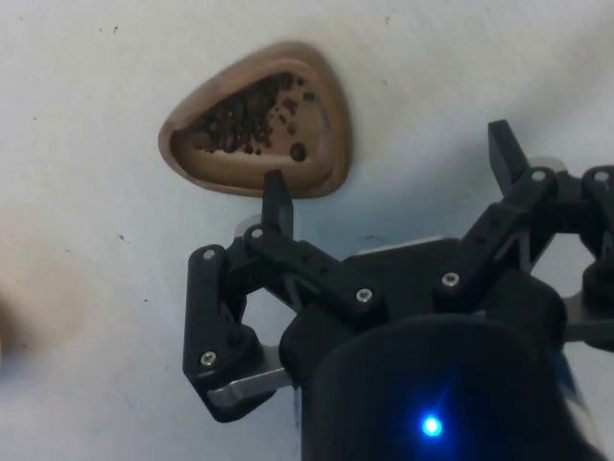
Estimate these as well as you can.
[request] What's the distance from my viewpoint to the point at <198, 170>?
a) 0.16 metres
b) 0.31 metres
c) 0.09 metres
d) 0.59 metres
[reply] b
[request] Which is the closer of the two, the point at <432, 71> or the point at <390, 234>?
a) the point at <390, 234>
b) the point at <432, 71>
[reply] b
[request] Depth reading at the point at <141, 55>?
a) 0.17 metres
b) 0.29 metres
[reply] b
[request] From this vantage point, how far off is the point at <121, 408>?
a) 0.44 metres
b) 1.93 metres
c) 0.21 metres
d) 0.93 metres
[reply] a
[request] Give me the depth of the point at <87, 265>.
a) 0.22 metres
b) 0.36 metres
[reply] b
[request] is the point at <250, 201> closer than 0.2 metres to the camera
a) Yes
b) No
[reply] b
